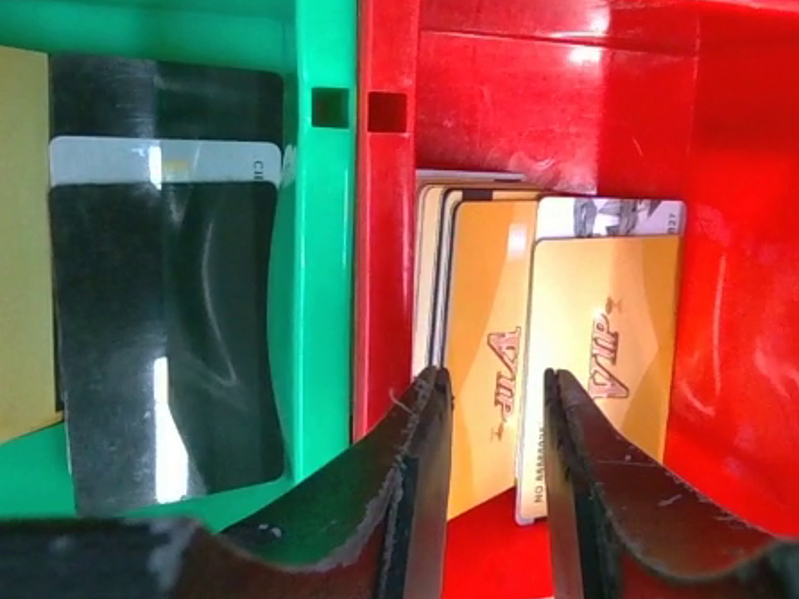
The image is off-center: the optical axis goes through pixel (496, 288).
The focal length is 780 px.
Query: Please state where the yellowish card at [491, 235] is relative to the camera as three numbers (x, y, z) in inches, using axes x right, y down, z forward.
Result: 0.0, -0.5, 7.5
